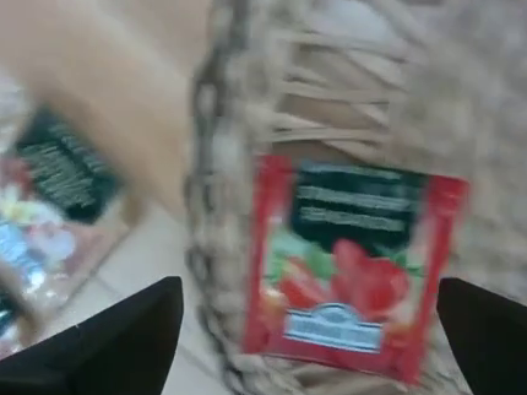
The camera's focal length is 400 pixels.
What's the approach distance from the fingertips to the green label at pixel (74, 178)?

5.2cm.

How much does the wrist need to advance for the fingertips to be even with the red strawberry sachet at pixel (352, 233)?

2.7cm.

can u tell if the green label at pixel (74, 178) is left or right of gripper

Left.

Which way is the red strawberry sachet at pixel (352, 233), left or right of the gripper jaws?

Right.

